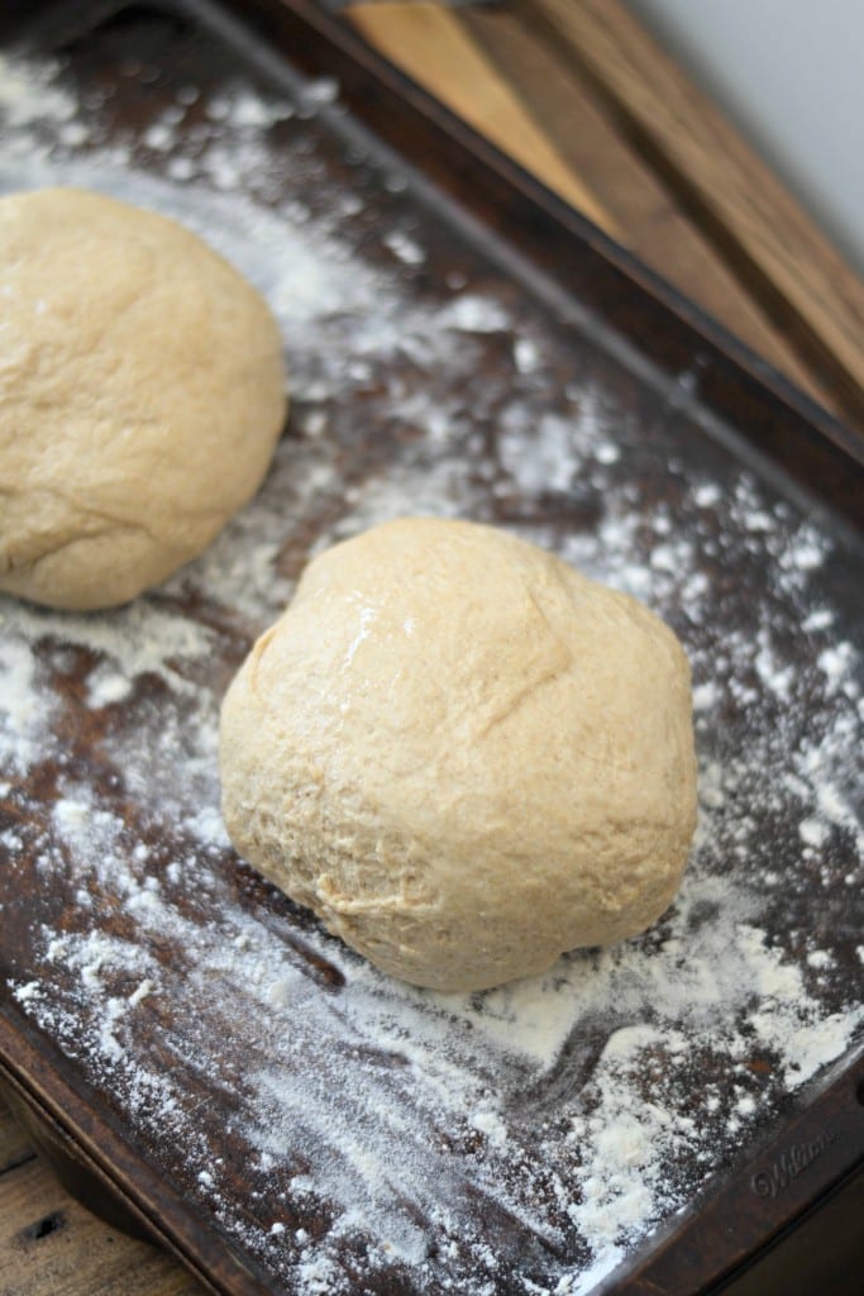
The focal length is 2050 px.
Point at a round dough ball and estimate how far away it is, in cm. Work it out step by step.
Pixel: (462, 753)
Edge pixels: (252, 652), (683, 858)
Size in the image = √((683 - 252)² + (858 - 652)²) = 478 px
Actual size ≈ 14.0 cm
Depth = focal length × actual size / size in the image = 2050 × 14.0 / 478 = 60.0 cm
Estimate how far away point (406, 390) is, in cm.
72.8
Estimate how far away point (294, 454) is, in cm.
71.6
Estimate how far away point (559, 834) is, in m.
0.588
